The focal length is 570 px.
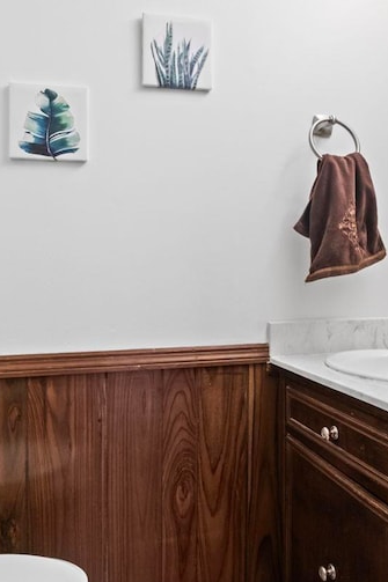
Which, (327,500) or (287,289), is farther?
(287,289)

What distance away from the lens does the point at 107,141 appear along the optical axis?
1.57 metres

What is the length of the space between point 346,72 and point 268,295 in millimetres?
747

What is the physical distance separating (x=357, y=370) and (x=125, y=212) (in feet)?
2.45

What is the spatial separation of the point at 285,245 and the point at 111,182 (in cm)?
56

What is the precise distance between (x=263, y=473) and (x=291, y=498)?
0.11m

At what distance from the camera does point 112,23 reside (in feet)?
5.11

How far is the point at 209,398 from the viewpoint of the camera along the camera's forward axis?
1.70m

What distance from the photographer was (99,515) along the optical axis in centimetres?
162

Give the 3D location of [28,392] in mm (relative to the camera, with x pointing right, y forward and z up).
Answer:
(-443, 1551, -269)

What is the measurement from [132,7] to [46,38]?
0.26m

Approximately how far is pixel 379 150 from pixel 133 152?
798 mm

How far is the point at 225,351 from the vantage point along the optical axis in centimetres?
169

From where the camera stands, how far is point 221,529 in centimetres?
173

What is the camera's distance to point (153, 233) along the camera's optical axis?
5.33 feet

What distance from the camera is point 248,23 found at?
1.67m

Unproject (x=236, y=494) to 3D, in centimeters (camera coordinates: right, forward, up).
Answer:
(13, 173, -60)

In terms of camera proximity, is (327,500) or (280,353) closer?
(327,500)

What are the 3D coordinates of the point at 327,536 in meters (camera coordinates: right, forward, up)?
(0.33, 1.45, -0.60)

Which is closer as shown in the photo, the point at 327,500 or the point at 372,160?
the point at 327,500

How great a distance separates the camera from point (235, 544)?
5.71ft
